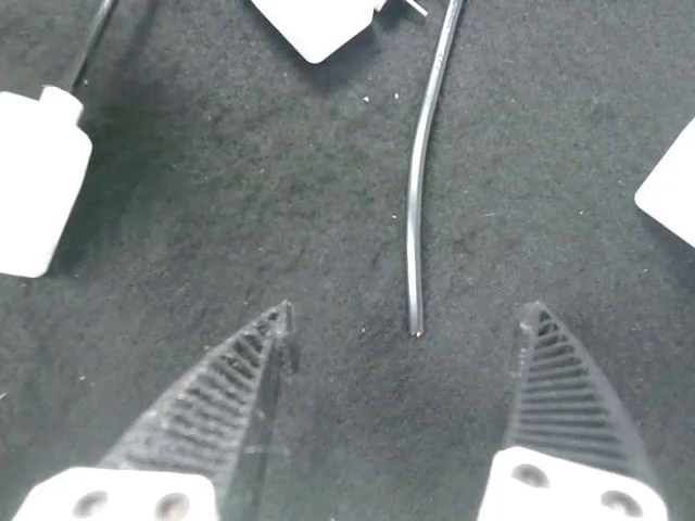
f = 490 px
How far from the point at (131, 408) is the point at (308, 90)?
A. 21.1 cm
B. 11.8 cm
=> B.
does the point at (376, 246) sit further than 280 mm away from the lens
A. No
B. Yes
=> A.
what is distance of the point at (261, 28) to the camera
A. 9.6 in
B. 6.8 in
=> B.
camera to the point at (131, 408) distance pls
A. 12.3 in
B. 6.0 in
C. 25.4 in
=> B.
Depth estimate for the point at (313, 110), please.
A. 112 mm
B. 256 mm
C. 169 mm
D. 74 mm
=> C.
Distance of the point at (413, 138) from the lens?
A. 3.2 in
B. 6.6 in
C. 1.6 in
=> B.
